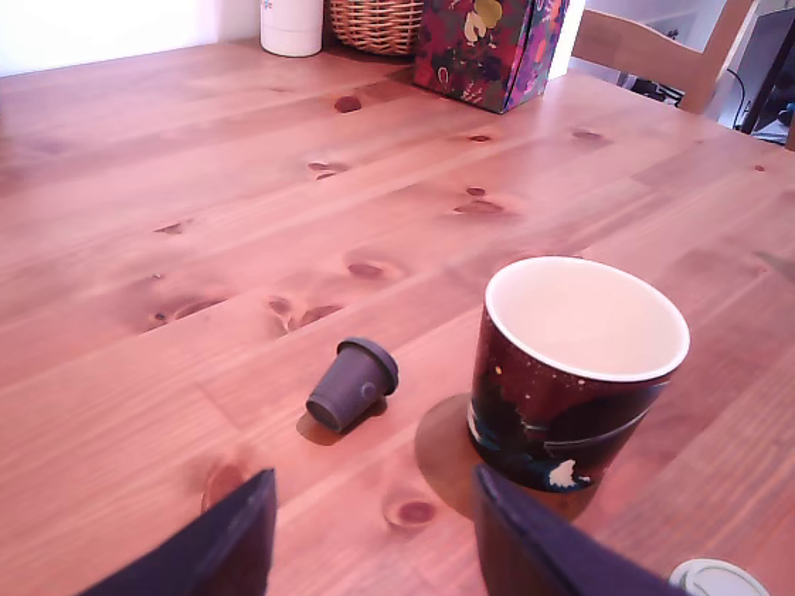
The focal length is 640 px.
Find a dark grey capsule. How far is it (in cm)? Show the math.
Position in the image: (352, 384)
Endpoints: (330, 431), (379, 346)
Size in the image = √((379 - 330)² + (431 - 346)²) = 98 px
Real size ≈ 4.7 cm
Distance from the camera = focal length × real size / size in the image = 640 × 4.7 / 98 = 30.7 cm
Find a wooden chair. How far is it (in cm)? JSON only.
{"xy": [659, 50], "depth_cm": 84.8}
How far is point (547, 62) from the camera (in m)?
0.666
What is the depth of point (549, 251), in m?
0.453
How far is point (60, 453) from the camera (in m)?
0.291
